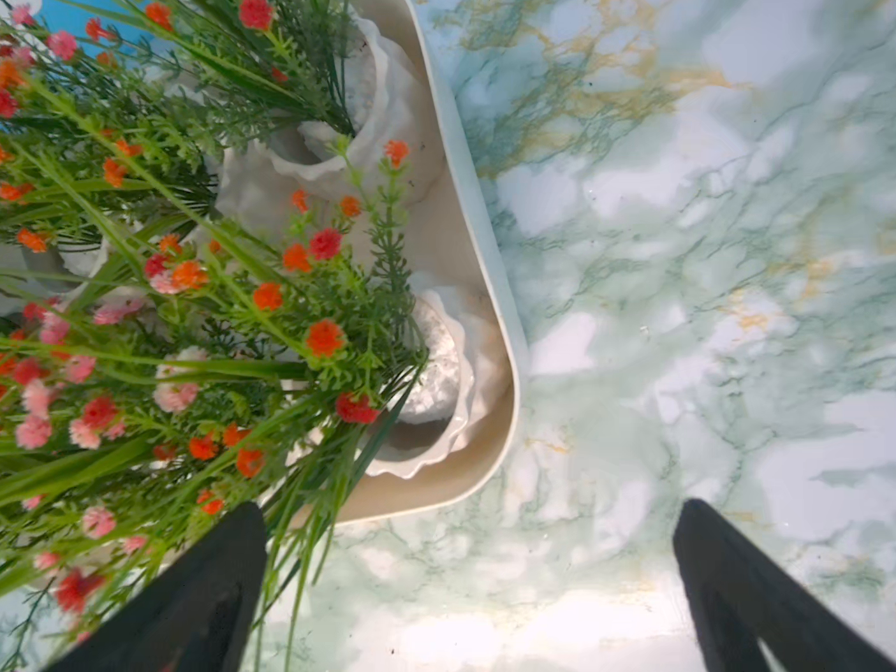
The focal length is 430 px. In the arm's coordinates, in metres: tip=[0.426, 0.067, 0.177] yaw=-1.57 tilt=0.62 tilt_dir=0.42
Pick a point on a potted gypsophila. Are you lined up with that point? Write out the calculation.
Potted gypsophila: pixel (76, 429)
Spot straight below the gripper: (538, 403)
Offset right in the image ~ -0.123 m
Offset up in the image ~ 0.011 m (measured parallel to the ground, though from here the point appears below the landing spot)
Image right, in the arm's axes = (cos(yaw), sin(yaw)) = (cos(-1.57), sin(-1.57)) = (0.001, -1.000)
Image up, in the arm's axes = (-sin(yaw), cos(yaw)) = (1.000, 0.001)
Move = offset right * image right + offset up * image up = -0.123 * (0.001, -1.000) + 0.011 * (1.000, 0.001) = (0.011, 0.123) m
New position = tip + move = (0.426, 0.067) + (0.011, 0.123) = (0.437, 0.190) m
Distance to move = sqrt(0.011**2 + 0.123**2) = 0.123 m
Lined up (within 0.02 m)? 0.123 >= 0.02, so no
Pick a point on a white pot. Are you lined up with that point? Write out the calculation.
White pot: pixel (391, 105)
Spot straight below the gripper: (538, 403)
Offset right in the image ~ -0.063 m
Offset up in the image ~ 0.142 m
Image right, in the arm's axes = (cos(yaw), sin(yaw)) = (cos(-1.57), sin(-1.57)) = (0.001, -1.000)
Image up, in the arm's axes = (-sin(yaw), cos(yaw)) = (1.000, 0.001)
Move = offset right * image right + offset up * image up = -0.063 * (0.001, -1.000) + 0.142 * (1.000, 0.001) = (0.142, 0.063) m
New position = tip + move = (0.426, 0.067) + (0.142, 0.063) = (0.568, 0.130) m
Distance to move = sqrt(0.142**2 + 0.063**2) = 0.155 m
Lined up (within 0.02 m)? 0.155 >= 0.02, so no
